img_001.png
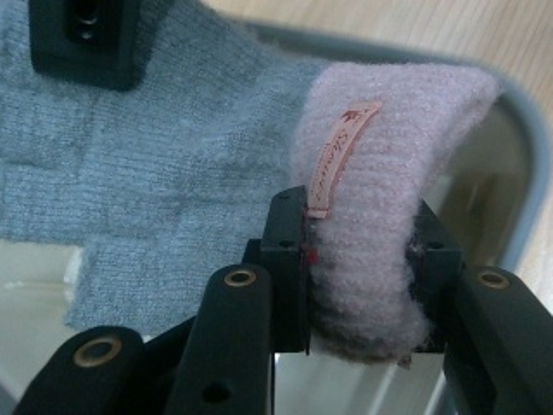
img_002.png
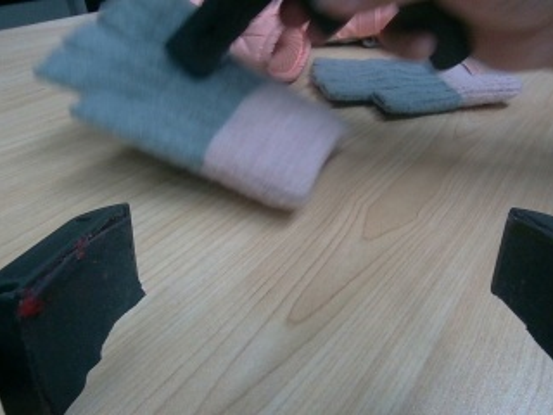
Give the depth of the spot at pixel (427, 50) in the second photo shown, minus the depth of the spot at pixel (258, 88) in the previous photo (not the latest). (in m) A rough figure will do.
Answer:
0.06
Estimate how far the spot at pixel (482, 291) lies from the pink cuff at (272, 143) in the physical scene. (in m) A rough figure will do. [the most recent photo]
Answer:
0.11
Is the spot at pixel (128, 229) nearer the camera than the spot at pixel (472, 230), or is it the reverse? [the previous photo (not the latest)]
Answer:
spot at pixel (128, 229)
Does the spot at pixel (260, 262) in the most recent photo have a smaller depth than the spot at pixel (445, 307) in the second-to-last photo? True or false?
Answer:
false
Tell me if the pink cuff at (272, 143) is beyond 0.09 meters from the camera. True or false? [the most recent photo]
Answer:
true
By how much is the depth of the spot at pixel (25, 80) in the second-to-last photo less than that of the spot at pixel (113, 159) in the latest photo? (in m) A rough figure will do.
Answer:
0.10
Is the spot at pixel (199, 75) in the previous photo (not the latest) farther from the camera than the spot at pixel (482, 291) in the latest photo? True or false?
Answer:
false
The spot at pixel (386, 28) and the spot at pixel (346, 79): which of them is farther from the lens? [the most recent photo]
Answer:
spot at pixel (346, 79)
